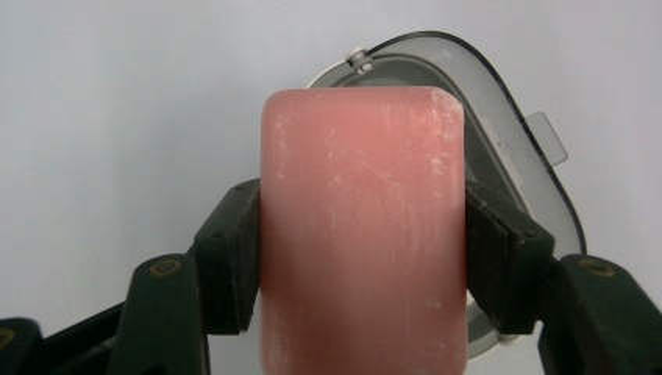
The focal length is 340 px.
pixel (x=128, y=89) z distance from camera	17.6 cm
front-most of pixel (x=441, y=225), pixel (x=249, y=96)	Pixel (x=441, y=225)
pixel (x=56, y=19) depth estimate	17.8 cm
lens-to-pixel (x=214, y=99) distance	17.9 cm
